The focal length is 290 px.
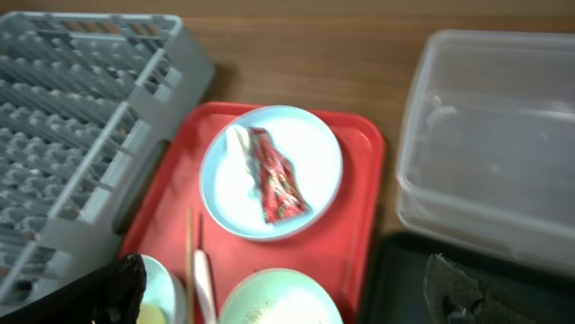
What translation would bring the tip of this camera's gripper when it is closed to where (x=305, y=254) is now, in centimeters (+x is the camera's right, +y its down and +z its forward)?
(2.4, 7.1, 23.7)

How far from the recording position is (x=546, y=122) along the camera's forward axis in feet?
1.08

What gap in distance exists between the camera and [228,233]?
1.200 feet

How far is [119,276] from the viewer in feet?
0.26

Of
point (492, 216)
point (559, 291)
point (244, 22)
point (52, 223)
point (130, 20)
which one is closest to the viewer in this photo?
point (492, 216)

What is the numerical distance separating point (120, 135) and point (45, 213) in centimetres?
20.7

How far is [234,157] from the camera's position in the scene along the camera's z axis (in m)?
0.40

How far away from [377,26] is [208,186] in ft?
1.18

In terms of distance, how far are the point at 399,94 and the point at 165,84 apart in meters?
0.33

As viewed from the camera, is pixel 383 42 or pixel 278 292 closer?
pixel 278 292

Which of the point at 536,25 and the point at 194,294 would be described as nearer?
the point at 194,294

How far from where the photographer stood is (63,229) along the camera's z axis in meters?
0.33

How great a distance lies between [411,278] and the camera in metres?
0.29

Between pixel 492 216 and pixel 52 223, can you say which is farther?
pixel 52 223

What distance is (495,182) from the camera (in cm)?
31.6

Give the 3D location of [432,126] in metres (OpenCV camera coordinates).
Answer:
(0.185, -0.043, 0.362)

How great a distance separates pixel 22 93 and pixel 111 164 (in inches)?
12.43

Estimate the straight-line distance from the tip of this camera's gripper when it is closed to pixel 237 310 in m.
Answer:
0.24

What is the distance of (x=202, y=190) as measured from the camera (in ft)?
1.24

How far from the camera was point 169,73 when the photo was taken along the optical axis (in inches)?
16.78

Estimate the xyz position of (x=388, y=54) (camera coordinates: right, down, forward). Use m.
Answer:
(0.155, -0.159, 0.432)

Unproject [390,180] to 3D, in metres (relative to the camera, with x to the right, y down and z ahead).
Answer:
(0.126, 0.023, 0.346)

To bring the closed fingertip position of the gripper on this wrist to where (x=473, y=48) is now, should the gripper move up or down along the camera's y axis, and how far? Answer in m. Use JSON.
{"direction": "up", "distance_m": 0.145}

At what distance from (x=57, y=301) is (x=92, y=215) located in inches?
14.07

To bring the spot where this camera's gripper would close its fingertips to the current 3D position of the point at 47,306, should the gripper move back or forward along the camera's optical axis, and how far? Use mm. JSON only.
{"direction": "back", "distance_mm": 35}

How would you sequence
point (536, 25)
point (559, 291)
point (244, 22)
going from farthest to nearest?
point (244, 22)
point (536, 25)
point (559, 291)

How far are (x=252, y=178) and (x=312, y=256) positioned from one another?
0.12m
